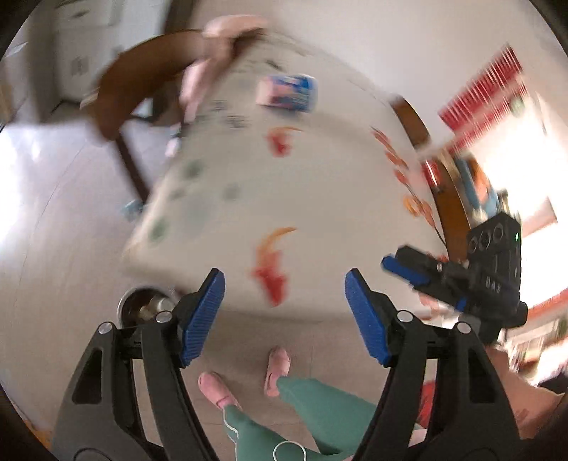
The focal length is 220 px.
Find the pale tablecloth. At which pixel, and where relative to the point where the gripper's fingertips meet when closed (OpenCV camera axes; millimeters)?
(320, 184), offset (62, -104, 252)

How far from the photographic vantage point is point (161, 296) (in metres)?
0.612

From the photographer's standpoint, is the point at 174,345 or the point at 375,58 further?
the point at 375,58

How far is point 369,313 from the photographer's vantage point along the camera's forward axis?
8.0 cm

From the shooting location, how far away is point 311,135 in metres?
0.446

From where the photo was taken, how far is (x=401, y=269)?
7.02 inches

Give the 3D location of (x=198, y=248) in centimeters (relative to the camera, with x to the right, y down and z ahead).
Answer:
(-10.1, 2.9, 24.0)

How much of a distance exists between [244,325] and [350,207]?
704 mm

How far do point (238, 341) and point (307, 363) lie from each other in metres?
0.343

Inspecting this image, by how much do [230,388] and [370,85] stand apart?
1641 mm

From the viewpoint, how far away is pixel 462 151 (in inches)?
96.32

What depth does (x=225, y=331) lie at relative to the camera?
0.794 m

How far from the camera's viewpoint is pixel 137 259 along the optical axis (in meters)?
0.200

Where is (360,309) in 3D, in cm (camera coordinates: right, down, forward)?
(3.4, 3.9, 9.0)

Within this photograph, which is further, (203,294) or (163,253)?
(163,253)

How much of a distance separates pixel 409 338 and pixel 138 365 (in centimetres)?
92.5

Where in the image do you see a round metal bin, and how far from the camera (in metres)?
(141, 306), 0.578 metres

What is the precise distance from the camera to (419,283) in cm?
17.4

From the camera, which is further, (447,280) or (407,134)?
(407,134)
